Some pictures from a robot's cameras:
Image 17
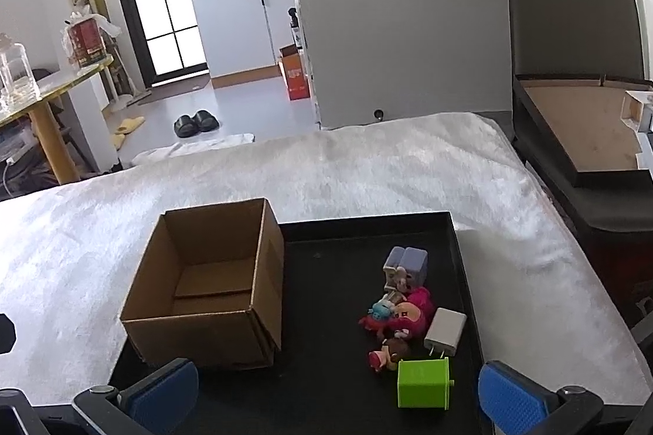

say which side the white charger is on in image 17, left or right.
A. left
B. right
B
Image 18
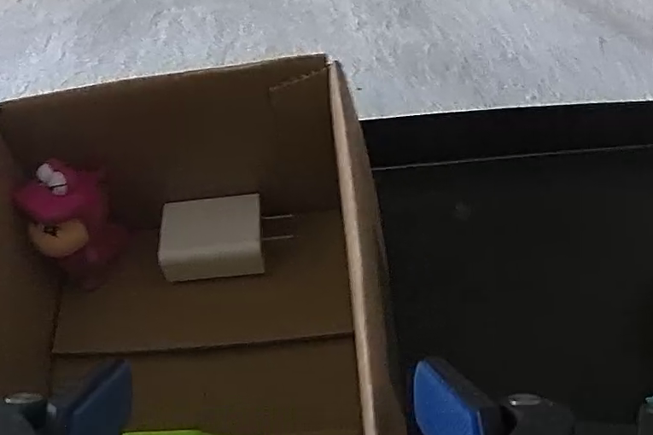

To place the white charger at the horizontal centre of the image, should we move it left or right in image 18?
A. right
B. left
A
